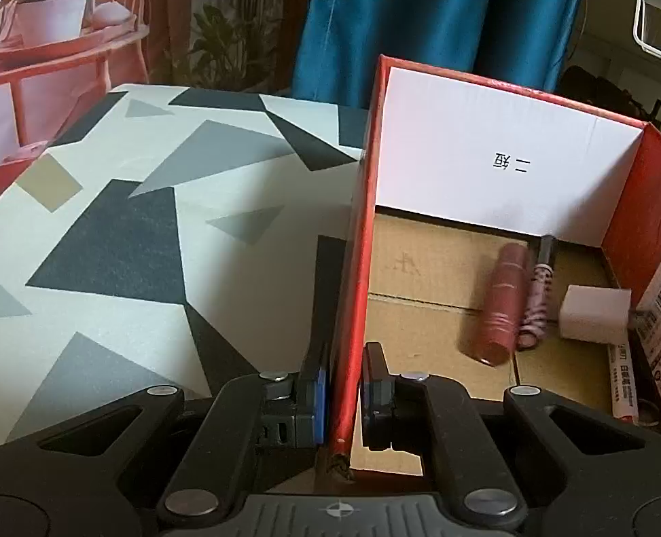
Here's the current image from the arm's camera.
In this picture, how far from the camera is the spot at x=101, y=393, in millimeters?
251 mm
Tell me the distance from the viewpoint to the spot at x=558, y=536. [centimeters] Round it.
5 cm
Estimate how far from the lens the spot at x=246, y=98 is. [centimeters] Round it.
57 cm
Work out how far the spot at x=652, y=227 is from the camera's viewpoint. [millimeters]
321 mm
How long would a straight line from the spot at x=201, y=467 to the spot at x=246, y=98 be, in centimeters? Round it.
55 cm
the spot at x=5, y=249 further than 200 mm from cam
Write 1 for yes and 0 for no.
1
